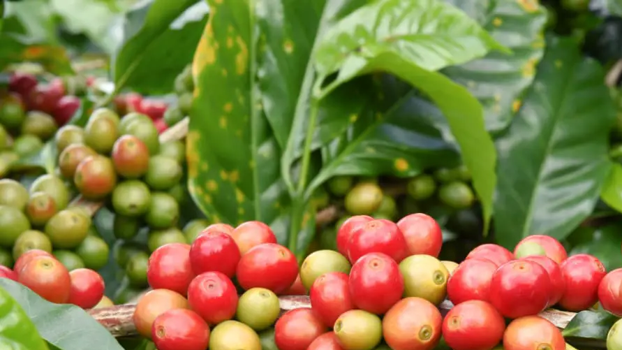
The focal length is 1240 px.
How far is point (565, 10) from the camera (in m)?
0.473
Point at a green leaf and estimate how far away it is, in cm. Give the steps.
Location: (556, 148)
Edge pixels: (512, 246), (577, 46)
Apparent size = sqrt((577 - 512)^2 + (246 - 46)^2) = 210 px
Actual size: about 7.5 cm
Distance from the camera = focal length * actual size / apparent size = 1240 * 7.5 / 210 = 44.3 cm
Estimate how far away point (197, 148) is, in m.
0.376
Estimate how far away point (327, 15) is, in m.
0.395
